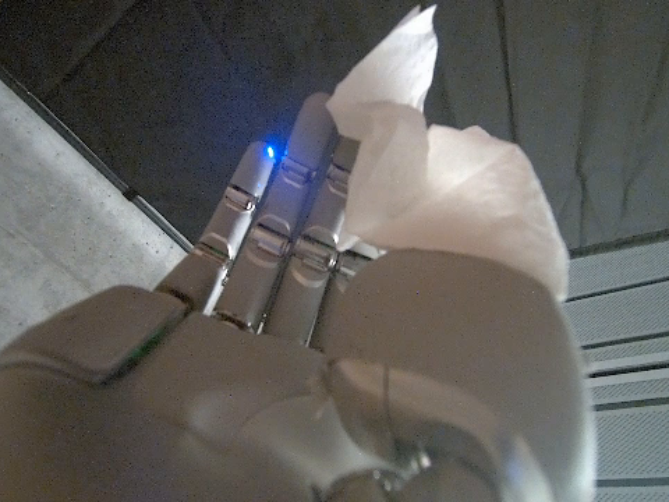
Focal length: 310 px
more distant: point (119, 207) or point (538, 156) - point (119, 207)
closer to viewer point (120, 261) vs point (183, 48) - point (183, 48)
depth at point (208, 101) - 0.553 m
point (480, 41) camera range - 0.480 m
camera depth of point (664, 82) - 0.509 m
spatial distance point (183, 48) to point (120, 261) - 0.470 m
